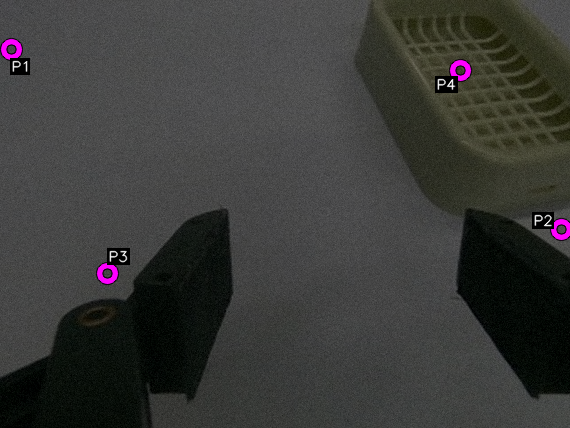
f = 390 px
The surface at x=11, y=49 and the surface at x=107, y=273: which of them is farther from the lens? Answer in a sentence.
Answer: Of the surface at x=11, y=49 and the surface at x=107, y=273, the one farther from the camera is the surface at x=11, y=49.
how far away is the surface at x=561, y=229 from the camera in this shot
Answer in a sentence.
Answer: The surface at x=561, y=229 appears at a camera distance of 6.1 inches.
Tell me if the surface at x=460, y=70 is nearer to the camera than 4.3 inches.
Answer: no
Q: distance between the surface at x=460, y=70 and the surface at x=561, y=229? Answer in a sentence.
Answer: The distance separating the surface at x=460, y=70 and the surface at x=561, y=229 is roughly 3.5 inches.
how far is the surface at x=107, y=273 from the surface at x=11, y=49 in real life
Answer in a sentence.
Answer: The segment joining the surface at x=11, y=49 and the surface at x=107, y=273 has a length of 5.8 inches.
